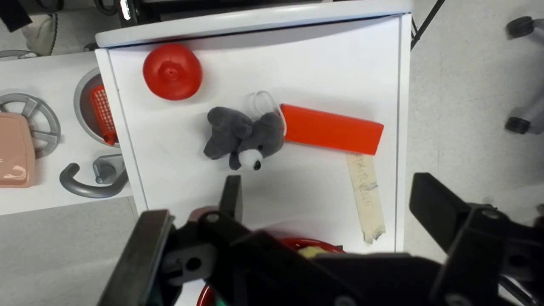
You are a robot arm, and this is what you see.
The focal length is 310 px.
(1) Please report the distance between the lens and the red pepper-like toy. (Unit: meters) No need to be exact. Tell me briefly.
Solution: 0.21 m.
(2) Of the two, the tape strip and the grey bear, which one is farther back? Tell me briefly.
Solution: It would be the tape strip.
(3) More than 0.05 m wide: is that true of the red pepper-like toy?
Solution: No.
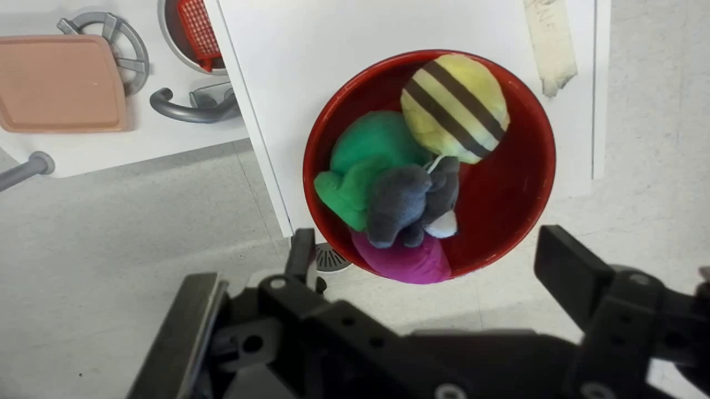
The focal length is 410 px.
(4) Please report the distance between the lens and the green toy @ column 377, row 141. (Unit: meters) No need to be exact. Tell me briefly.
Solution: 0.25 m.
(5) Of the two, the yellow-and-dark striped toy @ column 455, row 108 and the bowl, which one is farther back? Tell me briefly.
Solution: It would be the bowl.
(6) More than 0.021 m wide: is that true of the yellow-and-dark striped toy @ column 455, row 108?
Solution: Yes.
